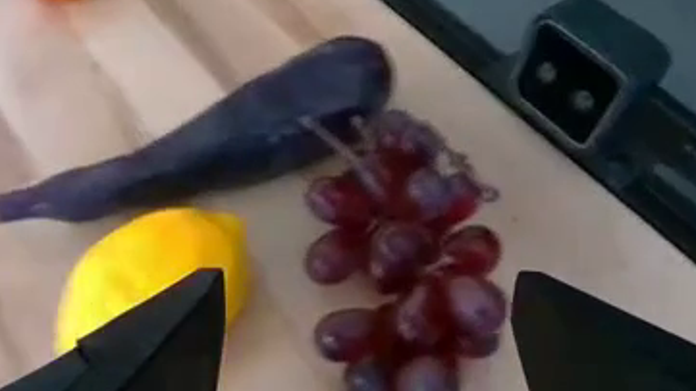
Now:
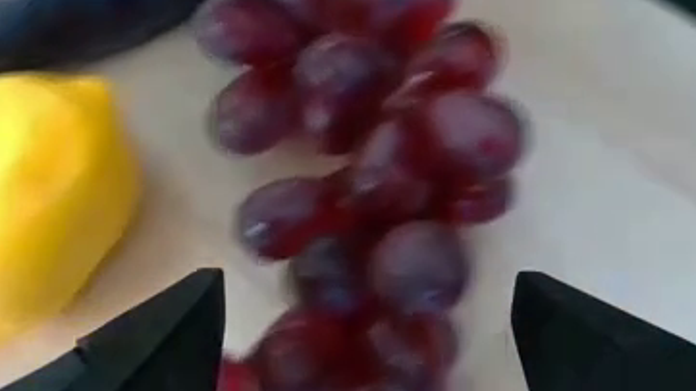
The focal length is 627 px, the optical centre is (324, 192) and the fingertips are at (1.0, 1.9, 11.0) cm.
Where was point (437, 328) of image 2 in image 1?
out of view
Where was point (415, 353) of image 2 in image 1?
out of view
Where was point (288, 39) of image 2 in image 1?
[366, 214]
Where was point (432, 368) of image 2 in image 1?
out of view
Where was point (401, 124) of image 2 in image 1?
[429, 289]
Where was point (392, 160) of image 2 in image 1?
[420, 312]
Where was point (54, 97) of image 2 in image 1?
[210, 228]
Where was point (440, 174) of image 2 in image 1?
[449, 326]
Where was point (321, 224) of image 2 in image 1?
[369, 345]
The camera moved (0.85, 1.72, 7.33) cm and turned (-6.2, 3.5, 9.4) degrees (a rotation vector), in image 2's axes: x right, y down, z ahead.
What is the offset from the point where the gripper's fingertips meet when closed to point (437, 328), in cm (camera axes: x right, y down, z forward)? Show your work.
Match in image 1: out of view, so can't triangulate
Depth ~ 11.0 cm
Right of the camera = (x - centre x) * depth / focal length = (437 - 324) * 11.0 / 627 = 2.0 cm
Down from the camera = (y - centre y) * depth / focal length = (328 - 192) * 11.0 / 627 = 2.4 cm
From the fingertips = (right, down, depth) - fingertips = (2.0, 2.4, 11.0) - (1.0, 1.9, 11.0) = (1.0, 0.5, 0.0) cm
Is that point where the fingertips would close? yes
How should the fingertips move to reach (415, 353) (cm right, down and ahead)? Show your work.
Match in image 1: out of view, so can't triangulate
Depth ~ 10.9 cm
Right of the camera = (x - centre x) * depth / focal length = (415 - 324) * 10.9 / 627 = 1.6 cm
Down from the camera = (y - centre y) * depth / focal length = (353 - 192) * 10.9 / 627 = 2.8 cm
From the fingertips = (right, down, depth) - fingertips = (1.6, 2.8, 10.9) - (1.0, 1.9, 11.0) = (0.6, 0.9, -0.1) cm
Is that point where the fingertips would close? yes
